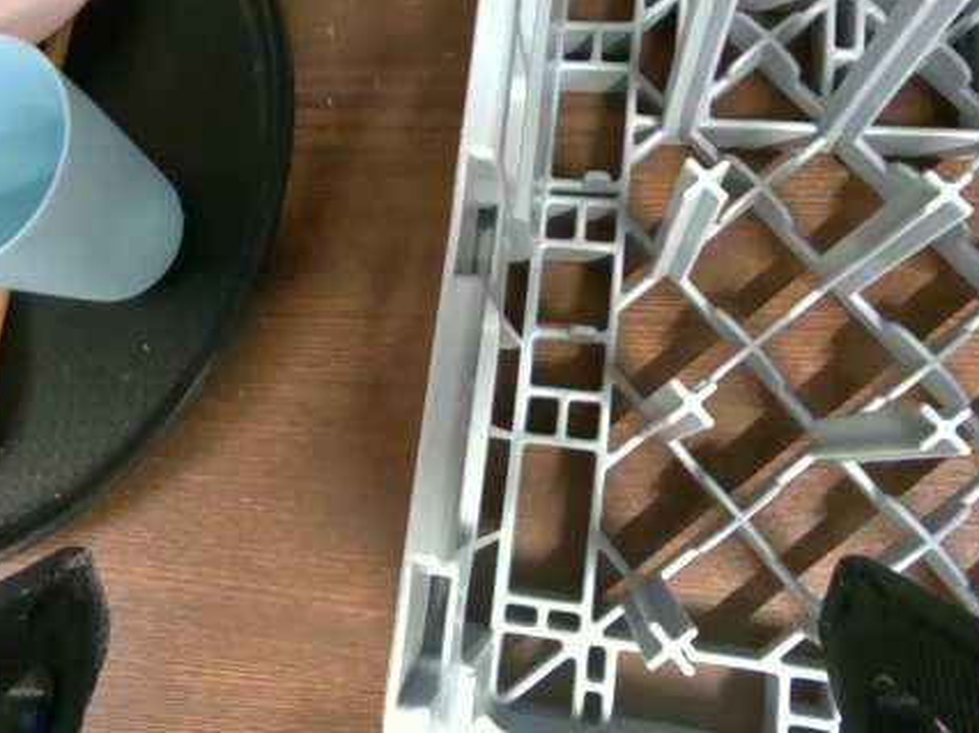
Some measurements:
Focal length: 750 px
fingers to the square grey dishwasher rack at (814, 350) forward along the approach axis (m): 0.155
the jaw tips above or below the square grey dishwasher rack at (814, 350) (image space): below
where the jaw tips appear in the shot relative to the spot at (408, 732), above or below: above
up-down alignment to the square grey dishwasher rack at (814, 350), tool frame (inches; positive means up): -1.7
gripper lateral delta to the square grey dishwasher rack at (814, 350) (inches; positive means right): +4.8
